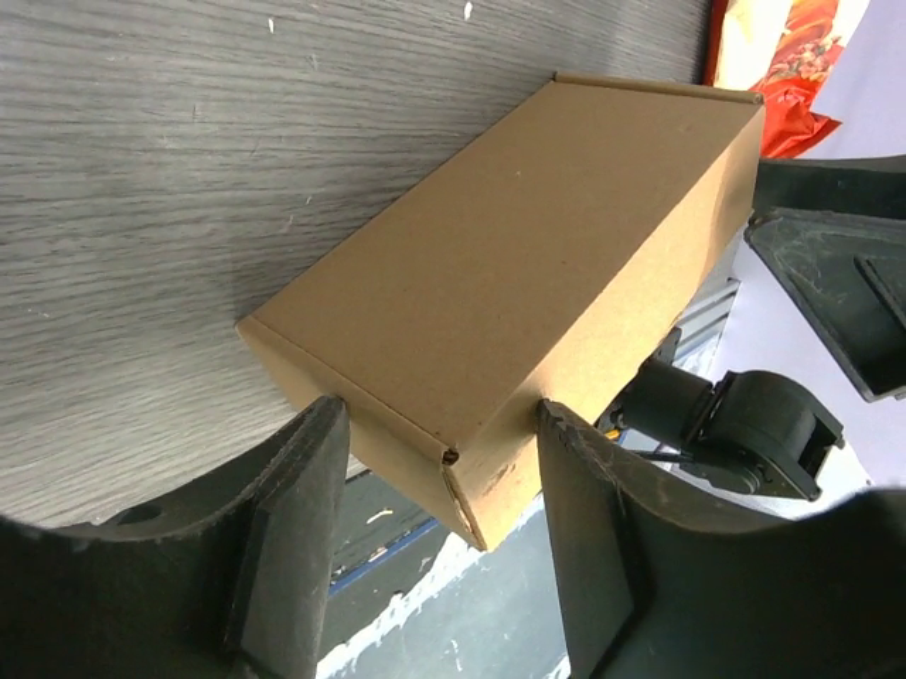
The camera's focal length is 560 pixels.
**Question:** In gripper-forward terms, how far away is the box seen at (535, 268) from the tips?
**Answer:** 3.9 centimeters

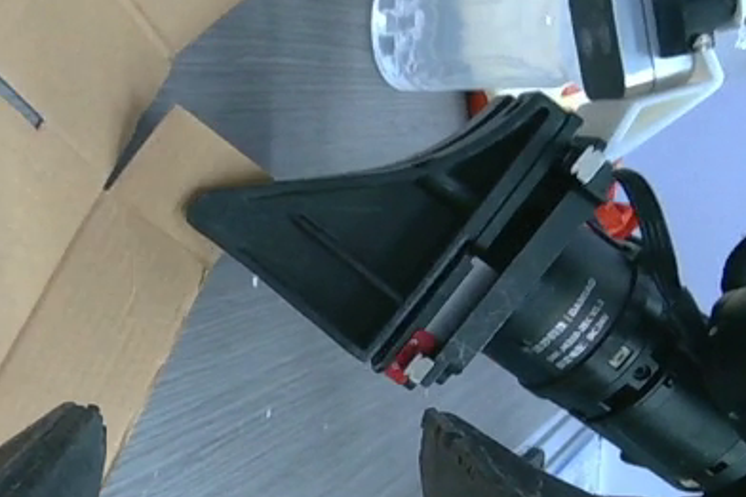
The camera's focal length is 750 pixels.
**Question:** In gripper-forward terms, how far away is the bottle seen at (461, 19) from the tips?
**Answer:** 24.7 centimeters

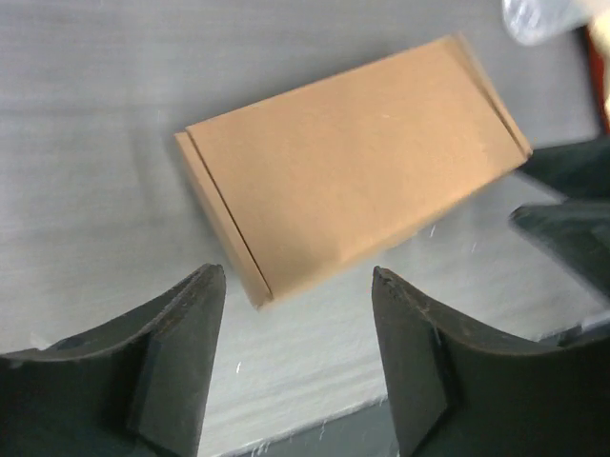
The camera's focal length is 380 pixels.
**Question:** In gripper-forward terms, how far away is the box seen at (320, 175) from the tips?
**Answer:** 5.3 centimeters

